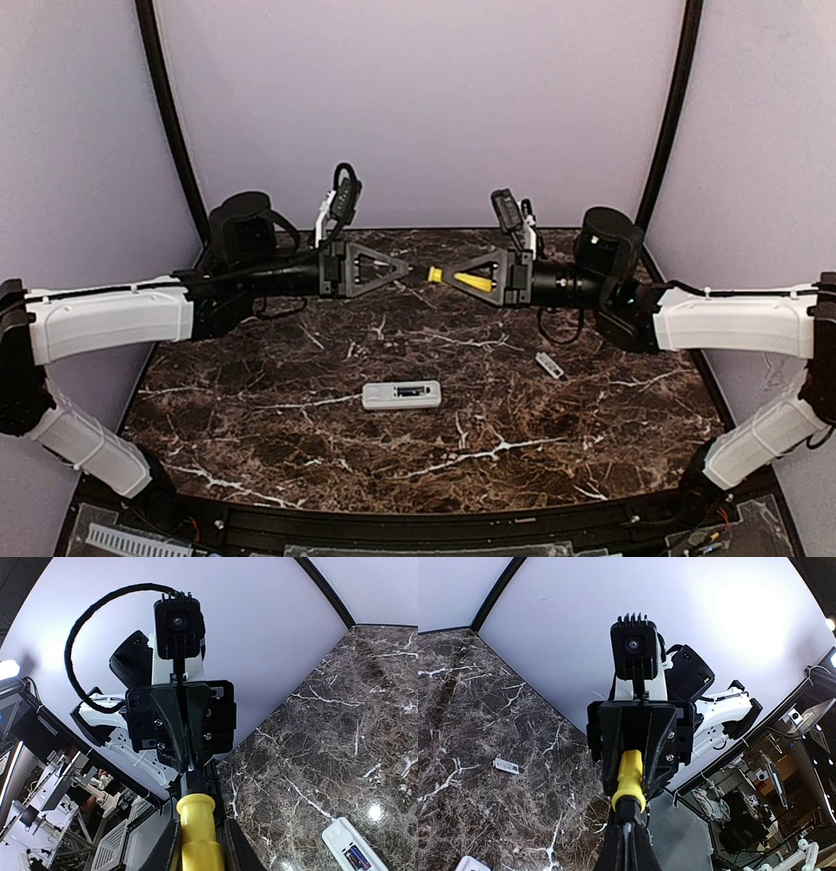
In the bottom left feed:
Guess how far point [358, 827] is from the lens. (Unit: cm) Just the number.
25.7

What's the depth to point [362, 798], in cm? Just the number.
28.4

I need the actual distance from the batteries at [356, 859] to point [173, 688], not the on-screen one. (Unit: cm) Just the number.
32.0

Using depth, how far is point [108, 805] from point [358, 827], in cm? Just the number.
136.2

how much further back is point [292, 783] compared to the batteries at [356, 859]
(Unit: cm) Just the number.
22.6

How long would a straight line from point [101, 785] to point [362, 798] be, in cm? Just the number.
130.8

